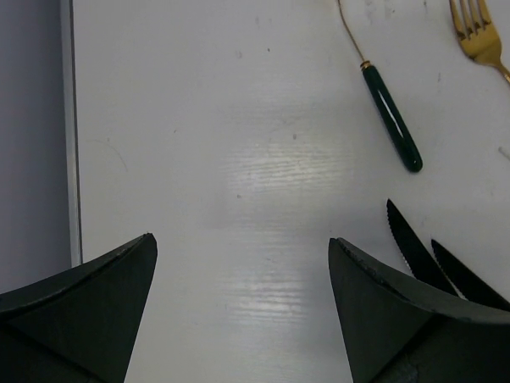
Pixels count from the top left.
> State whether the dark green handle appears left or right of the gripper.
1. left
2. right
2.
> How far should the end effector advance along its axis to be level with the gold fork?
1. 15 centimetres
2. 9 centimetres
1.
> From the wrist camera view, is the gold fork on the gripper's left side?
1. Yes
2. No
2.
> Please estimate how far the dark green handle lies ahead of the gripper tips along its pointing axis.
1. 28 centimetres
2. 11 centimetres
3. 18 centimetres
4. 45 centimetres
2.
